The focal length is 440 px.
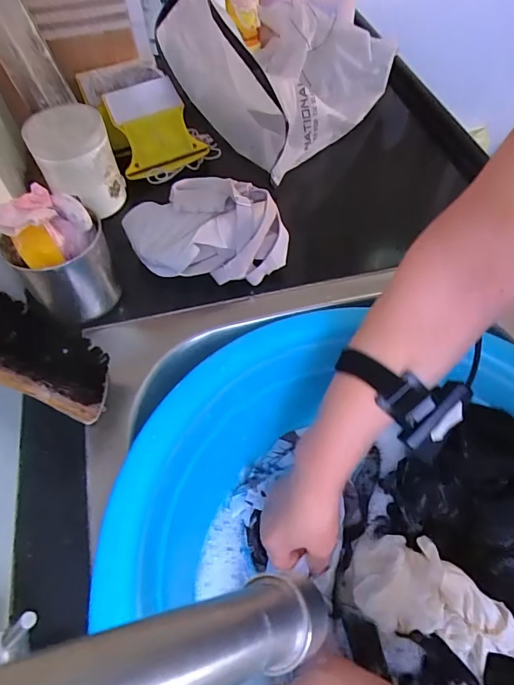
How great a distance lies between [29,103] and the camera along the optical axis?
0.500 m

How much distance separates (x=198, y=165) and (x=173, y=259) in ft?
0.714

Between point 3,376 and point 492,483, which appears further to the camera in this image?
point 492,483

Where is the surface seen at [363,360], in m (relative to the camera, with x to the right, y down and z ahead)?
(0.083, 0.014, 0.340)

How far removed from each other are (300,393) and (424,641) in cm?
24.5

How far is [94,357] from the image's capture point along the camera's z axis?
38.4 cm

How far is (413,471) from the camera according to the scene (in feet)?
1.369

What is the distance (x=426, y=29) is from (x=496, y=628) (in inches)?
42.80

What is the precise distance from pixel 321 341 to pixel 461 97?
3.196 ft

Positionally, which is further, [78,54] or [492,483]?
[78,54]

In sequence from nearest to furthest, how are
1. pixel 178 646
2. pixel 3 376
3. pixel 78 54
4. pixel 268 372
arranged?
pixel 178 646 < pixel 3 376 < pixel 268 372 < pixel 78 54

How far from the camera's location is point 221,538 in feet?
1.559

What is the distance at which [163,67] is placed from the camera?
54.3 centimetres

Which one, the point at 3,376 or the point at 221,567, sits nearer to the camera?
the point at 3,376

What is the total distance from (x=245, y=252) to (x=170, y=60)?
0.969 ft

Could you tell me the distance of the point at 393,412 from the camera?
33.8 cm

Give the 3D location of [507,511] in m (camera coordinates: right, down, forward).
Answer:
(0.221, 0.149, 0.386)

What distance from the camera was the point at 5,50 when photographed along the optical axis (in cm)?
45.5

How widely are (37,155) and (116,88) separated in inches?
5.89

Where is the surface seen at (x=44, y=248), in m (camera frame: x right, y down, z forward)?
(-0.183, -0.081, 0.376)

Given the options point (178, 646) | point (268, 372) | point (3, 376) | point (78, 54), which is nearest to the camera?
point (178, 646)

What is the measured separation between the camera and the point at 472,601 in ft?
1.228

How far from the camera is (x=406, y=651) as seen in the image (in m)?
0.365
